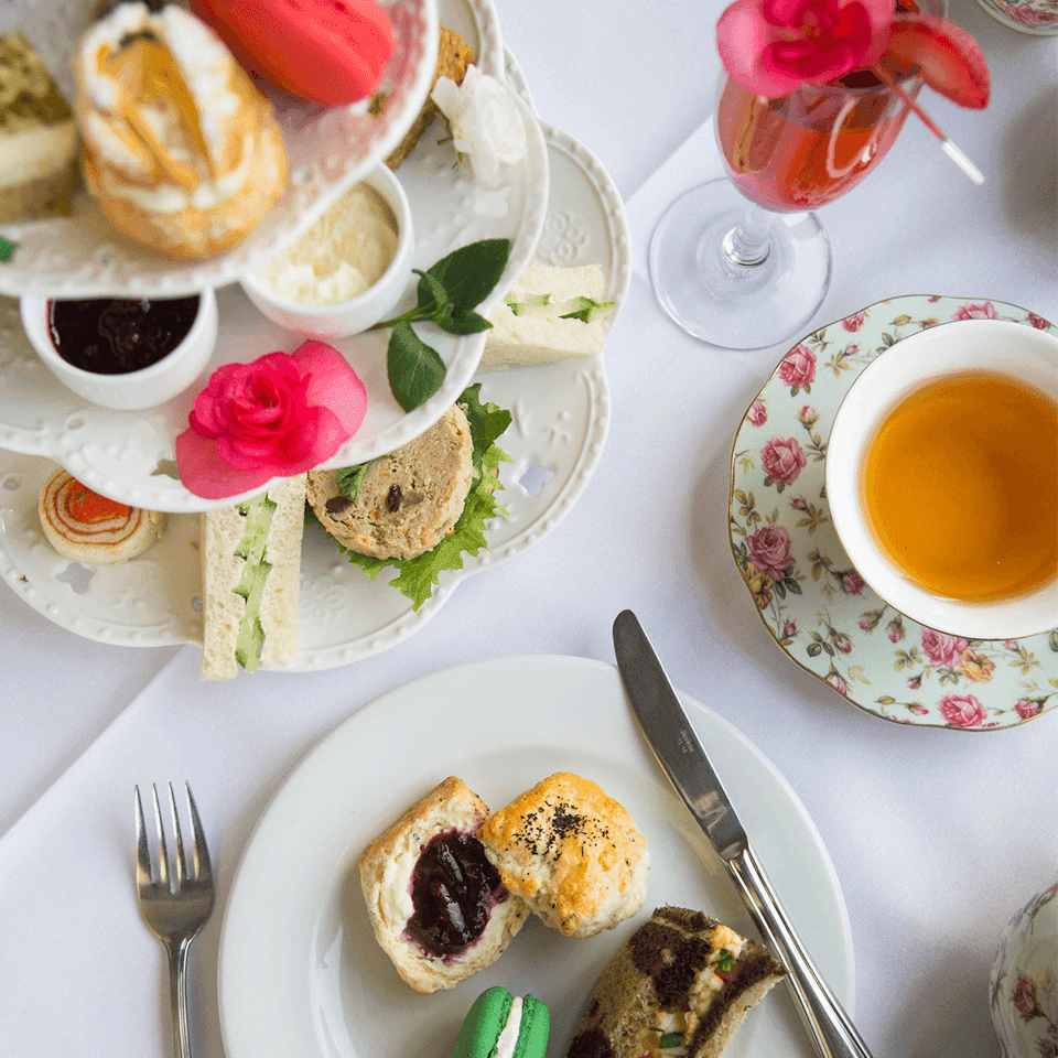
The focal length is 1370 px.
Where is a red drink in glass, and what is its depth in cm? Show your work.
Location: (809, 138)
Endpoints: (725, 160), (908, 111)
Size in pixels = sqrt((908 - 725)**2 + (160 - 111)**2) = 189 px
True size ~ 5.6 cm
Depth = focal length * true size / size in pixels = 1370 * 5.6 / 189 = 40.6 cm
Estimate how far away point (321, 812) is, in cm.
46.9
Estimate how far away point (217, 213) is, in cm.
30.1
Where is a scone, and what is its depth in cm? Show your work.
Location: (439, 891)
Endpoints: (430, 794), (447, 988)
Size in pixels = sqrt((447 - 430)**2 + (988 - 794)**2) = 195 px
True size ~ 6.5 cm
Depth = focal length * true size / size in pixels = 1370 * 6.5 / 195 = 45.7 cm
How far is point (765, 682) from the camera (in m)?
0.497
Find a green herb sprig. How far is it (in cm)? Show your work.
Location: (444, 312)
Endpoints: (393, 396), (490, 239)
Size in pixels = sqrt((490 - 393)**2 + (396 - 239)**2) = 185 px
True size ~ 4.9 cm
Depth = focal length * true size / size in pixels = 1370 * 4.9 / 185 = 36.3 cm
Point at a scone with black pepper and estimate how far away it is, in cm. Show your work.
Location: (570, 855)
Endpoints: (508, 805), (636, 910)
Size in pixels = sqrt((636 - 508)**2 + (910 - 805)**2) = 166 px
True size ~ 5.5 cm
Depth = focal length * true size / size in pixels = 1370 * 5.5 / 166 = 45.4 cm
